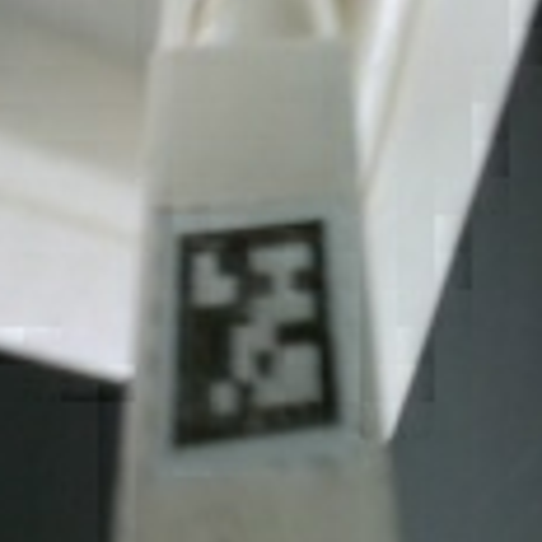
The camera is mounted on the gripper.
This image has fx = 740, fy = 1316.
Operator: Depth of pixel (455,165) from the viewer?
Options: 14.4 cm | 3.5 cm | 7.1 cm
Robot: 14.4 cm
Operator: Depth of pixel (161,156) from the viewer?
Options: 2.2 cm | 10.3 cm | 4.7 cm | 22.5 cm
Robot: 10.3 cm
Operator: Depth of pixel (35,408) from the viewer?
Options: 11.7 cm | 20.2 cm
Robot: 20.2 cm
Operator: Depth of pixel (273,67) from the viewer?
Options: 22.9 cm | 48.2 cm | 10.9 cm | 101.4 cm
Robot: 10.9 cm
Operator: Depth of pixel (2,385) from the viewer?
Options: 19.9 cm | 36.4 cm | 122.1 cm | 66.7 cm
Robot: 19.9 cm
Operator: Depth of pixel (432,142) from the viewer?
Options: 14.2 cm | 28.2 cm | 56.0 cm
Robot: 14.2 cm
